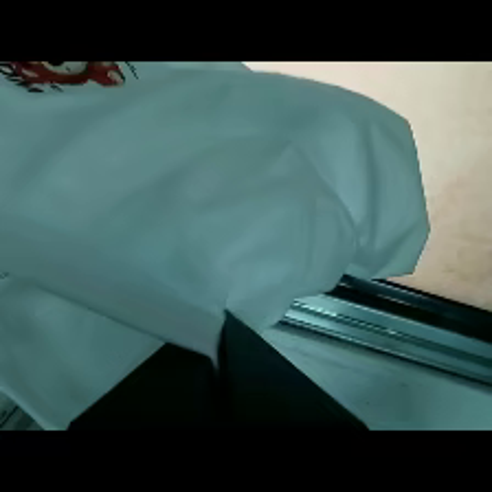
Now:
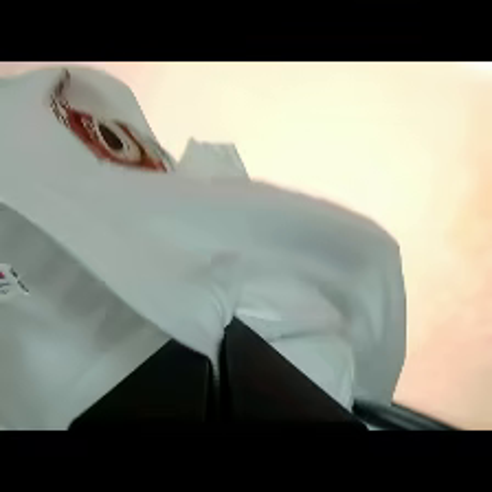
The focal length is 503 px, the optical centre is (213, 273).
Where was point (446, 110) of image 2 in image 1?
out of view
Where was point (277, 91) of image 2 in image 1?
out of view
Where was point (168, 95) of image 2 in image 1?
out of view
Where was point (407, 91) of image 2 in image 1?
out of view
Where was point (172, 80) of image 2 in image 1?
out of view
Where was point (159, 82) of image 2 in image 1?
out of view
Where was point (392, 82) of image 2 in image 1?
out of view
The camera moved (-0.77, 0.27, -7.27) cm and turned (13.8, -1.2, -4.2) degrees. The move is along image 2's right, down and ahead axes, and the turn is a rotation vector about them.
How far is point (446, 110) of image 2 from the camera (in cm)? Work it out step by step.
Match in image 1: out of view, so can't triangulate
Depth by eye ≈ 44.4 cm
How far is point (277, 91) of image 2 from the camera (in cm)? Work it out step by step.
Match in image 1: out of view, so can't triangulate
Depth by eye ≈ 48.3 cm
